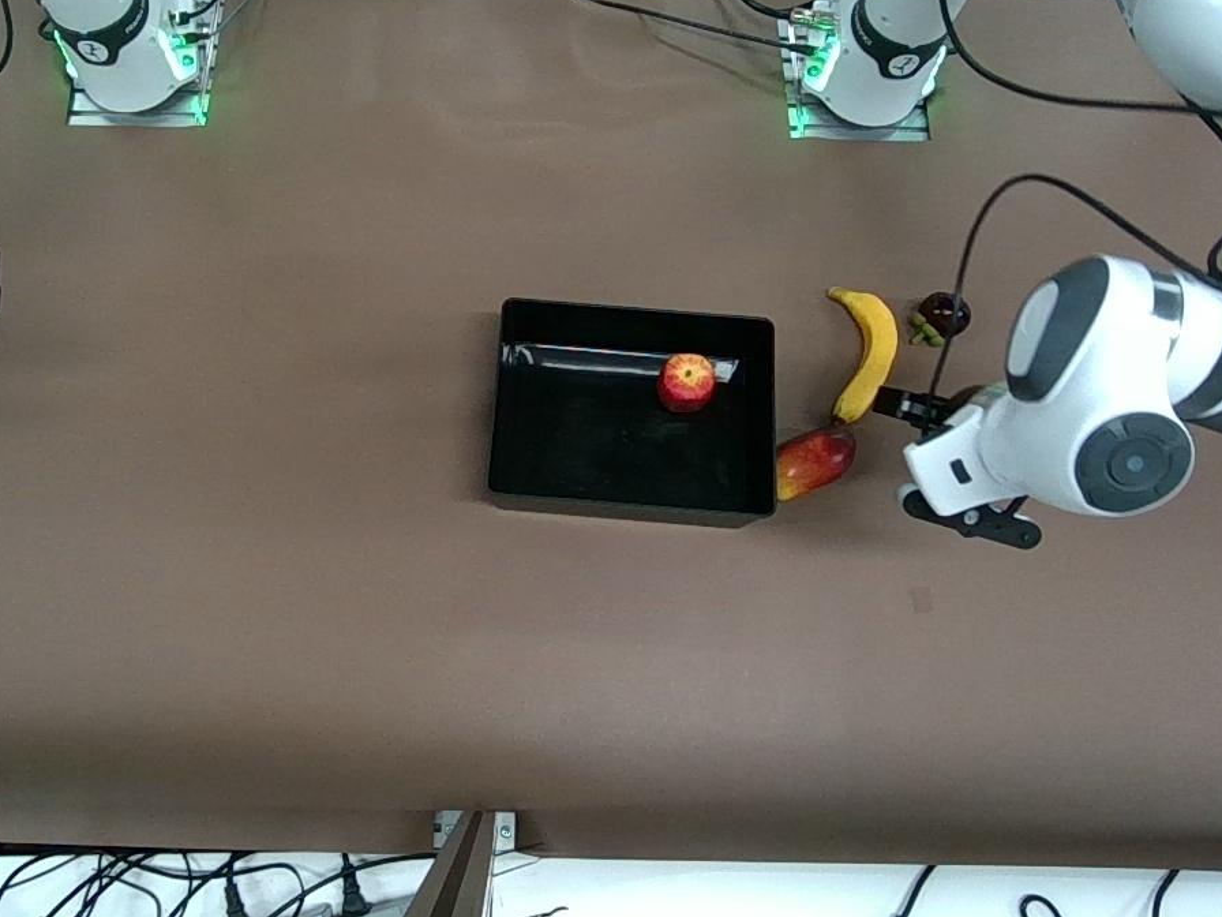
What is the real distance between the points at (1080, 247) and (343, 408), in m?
1.009
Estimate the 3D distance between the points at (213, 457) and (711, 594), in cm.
62.6
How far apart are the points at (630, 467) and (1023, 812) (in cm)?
56.8
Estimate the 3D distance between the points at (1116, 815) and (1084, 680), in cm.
14.2
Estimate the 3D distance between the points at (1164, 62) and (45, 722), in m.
1.188
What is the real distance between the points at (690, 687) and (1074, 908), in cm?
45.5
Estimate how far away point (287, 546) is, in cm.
106.4
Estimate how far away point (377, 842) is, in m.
0.954
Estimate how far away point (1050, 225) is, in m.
1.207
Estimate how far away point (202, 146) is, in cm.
124.1
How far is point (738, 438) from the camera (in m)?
1.099
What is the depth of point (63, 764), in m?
0.982
